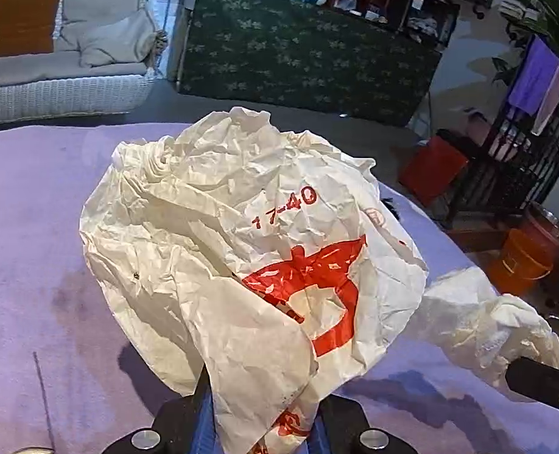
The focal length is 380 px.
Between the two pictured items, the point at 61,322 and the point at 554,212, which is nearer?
the point at 61,322

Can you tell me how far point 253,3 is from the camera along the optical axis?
75.34 inches

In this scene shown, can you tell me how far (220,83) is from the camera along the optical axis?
7.037ft

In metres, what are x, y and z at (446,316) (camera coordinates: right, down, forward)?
(0.083, 0.042, 0.168)

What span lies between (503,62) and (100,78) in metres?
2.130

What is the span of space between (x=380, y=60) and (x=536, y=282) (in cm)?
179.9

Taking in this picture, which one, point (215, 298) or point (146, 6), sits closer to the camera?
point (215, 298)

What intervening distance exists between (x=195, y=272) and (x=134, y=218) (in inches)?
1.48

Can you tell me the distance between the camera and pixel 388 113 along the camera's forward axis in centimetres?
274.2

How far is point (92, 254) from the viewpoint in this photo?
0.130 metres

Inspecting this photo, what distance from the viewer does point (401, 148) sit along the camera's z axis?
2404 mm

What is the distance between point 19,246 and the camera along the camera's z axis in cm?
22.8

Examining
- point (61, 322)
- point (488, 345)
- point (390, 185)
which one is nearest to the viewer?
point (488, 345)

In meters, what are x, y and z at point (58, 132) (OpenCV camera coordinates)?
(-0.233, -0.109, 0.343)

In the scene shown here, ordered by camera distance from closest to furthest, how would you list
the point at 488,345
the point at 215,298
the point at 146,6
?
the point at 215,298 → the point at 488,345 → the point at 146,6

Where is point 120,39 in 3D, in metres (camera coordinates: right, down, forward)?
(-0.582, -0.731, 1.204)

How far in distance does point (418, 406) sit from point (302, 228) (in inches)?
6.80

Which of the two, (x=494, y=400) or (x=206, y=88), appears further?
(x=206, y=88)

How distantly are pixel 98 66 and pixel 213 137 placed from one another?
1284 mm

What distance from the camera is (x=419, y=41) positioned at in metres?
2.544

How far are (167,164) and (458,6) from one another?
324.0 centimetres

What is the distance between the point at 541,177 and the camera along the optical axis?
1.980 metres

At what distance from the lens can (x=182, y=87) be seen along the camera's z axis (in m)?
2.095
